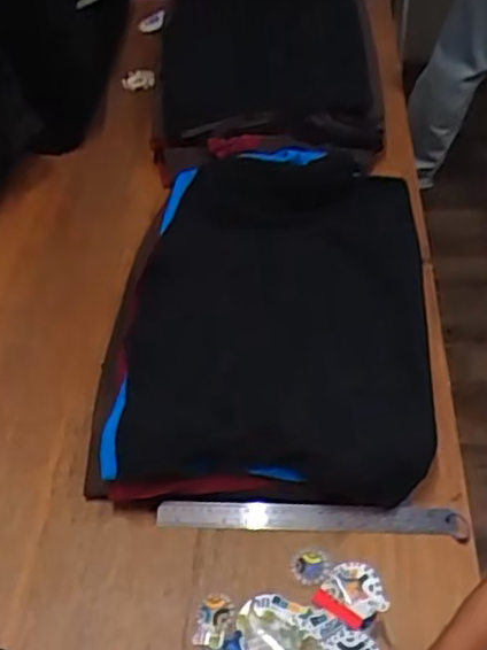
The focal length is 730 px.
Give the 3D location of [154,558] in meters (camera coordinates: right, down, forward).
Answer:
(-0.096, 0.252, 0.764)

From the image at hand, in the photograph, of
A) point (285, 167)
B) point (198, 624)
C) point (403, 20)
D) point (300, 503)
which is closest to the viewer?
point (198, 624)

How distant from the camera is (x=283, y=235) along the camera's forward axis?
1051mm

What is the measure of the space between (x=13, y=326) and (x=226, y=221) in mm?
327

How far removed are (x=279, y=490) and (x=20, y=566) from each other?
28.9 cm

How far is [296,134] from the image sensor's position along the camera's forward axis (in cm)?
116.9

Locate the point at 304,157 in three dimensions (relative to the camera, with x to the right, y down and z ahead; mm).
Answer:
(88, -230, 1066)

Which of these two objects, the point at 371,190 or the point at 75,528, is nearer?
the point at 75,528

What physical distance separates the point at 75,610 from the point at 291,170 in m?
0.655

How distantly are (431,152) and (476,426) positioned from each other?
95.1 centimetres

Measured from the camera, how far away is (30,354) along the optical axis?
0.970 meters

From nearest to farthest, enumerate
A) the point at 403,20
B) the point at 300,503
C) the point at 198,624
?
the point at 198,624 < the point at 300,503 < the point at 403,20

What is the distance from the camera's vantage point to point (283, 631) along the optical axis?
0.699 m

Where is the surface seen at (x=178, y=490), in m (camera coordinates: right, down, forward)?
(-0.070, 0.181, 0.780)

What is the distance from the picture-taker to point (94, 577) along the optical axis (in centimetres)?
75.1

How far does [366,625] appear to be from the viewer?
701mm

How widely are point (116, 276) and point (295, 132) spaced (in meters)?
0.357

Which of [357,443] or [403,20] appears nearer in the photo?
[357,443]

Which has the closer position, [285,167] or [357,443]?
[357,443]

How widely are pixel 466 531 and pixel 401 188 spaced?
494mm

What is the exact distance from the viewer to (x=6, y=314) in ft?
3.388

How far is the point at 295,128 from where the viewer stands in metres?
1.178

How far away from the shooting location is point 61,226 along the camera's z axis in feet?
3.756
